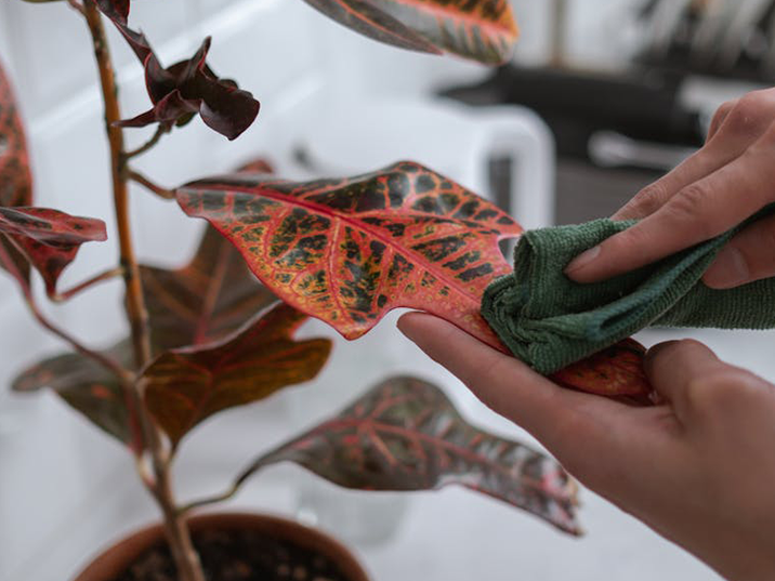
Edge to edge, how wide is the dark red leaf at <383, 252>? Use cm.
Answer: 7.6
Where along the depth axis is the folded cloth at <641, 298>, counting from the camera? Use cm.
Answer: 69.1
How long is the dark red leaf at <383, 252>? Use cm.
Answer: 19.9
